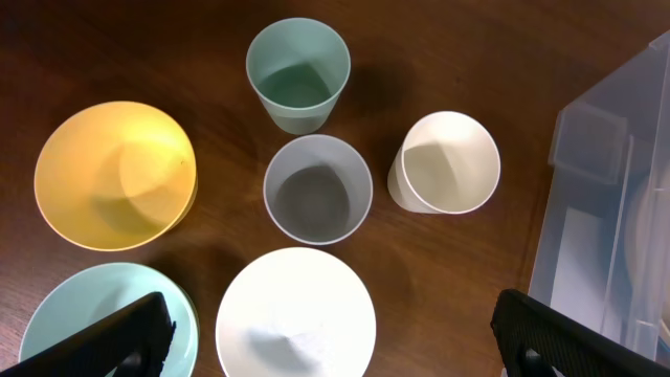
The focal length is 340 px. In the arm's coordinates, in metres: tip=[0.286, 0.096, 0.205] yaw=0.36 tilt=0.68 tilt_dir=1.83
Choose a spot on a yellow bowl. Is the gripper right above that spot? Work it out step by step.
Yellow bowl: at (115, 172)
Spot straight below the gripper: (314, 279)
Gap right in the picture ≈ -0.181 m
Gap up in the picture ≈ 0.090 m
Picture right, in the arm's axes = (cos(yaw), sin(yaw)) = (cos(0.36), sin(0.36)) = (0.936, 0.352)
Picture up, in the arm's axes = (-sin(yaw), cos(yaw)) = (-0.352, 0.936)
Move = gap right · picture right + gap up · picture up = -0.181 · (0.936, 0.352) + 0.090 · (-0.352, 0.936) = (-0.201, 0.021) m
New position = tip + move = (0.286, 0.096) + (-0.201, 0.021) = (0.085, 0.117) m
Length of the move = √((-0.201)² + 0.021²) = 0.202 m
Lined up (within 0.02 m)? 0.202 ≥ 0.02, so no
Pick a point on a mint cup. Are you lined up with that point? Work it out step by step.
Mint cup: at (298, 61)
Spot straight below the gripper: (314, 279)
Gap right in the picture ≈ -0.020 m
Gap up in the picture ≈ 0.189 m
Picture right, in the arm's axes = (cos(yaw), sin(yaw)) = (cos(0.36), sin(0.36)) = (0.936, 0.352)
Picture up, in the arm's axes = (-sin(yaw), cos(yaw)) = (-0.352, 0.936)
Move = gap right · picture right + gap up · picture up = -0.020 · (0.936, 0.352) + 0.189 · (-0.352, 0.936) = (-0.085, 0.170) m
New position = tip + move = (0.286, 0.096) + (-0.085, 0.170) = (0.201, 0.266) m
Length of the move = √((-0.085)² + 0.170²) = 0.190 m
Lined up (within 0.02 m)? 0.190 ≥ 0.02, so no
